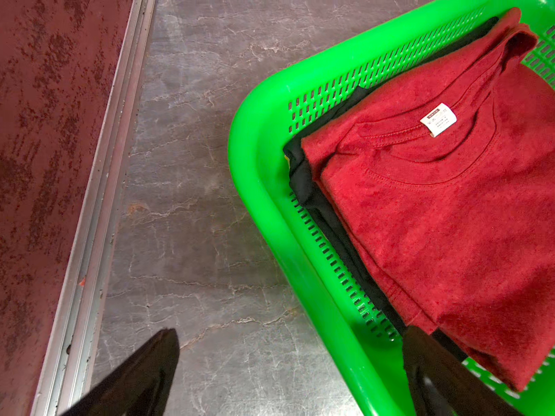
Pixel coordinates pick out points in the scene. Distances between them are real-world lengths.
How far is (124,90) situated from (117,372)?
1.106 ft

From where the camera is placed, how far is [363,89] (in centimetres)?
20.8

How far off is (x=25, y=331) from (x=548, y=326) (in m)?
0.43

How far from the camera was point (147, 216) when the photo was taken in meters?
0.24

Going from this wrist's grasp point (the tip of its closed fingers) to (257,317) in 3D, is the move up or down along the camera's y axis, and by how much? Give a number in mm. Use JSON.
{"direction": "down", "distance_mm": 45}

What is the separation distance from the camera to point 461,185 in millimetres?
208

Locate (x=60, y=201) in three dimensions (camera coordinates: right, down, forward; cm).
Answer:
(-23.1, -0.7, 26.1)

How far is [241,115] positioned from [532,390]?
25.9cm

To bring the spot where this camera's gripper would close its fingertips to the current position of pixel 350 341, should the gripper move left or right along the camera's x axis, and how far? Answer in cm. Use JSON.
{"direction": "right", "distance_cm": 3.4}

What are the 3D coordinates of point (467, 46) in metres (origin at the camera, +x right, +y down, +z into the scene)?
(0.187, -0.149, 0.218)

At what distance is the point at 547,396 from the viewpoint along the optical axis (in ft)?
0.45

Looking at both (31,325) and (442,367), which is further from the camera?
(31,325)

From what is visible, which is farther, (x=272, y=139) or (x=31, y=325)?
(x=31, y=325)

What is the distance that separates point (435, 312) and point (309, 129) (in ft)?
0.56

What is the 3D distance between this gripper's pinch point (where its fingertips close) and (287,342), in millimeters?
134

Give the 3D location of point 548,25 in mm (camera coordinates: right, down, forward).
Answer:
(281, -177, 224)

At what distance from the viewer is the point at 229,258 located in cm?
23.2

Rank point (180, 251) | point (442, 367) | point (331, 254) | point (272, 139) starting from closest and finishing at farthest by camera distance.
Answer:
point (442, 367) → point (272, 139) → point (331, 254) → point (180, 251)

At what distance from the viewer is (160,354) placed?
0.09 m

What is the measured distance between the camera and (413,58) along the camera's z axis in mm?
216

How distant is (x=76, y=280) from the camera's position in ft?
0.85

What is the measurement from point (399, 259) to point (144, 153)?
27.1 centimetres

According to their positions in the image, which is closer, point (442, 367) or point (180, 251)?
point (442, 367)

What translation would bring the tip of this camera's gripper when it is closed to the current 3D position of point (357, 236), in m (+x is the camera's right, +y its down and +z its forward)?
(0.060, -0.028, 0.090)

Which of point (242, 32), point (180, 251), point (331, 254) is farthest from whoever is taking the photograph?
point (242, 32)

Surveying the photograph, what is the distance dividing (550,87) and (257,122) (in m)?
0.33

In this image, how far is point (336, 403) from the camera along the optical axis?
0.20m
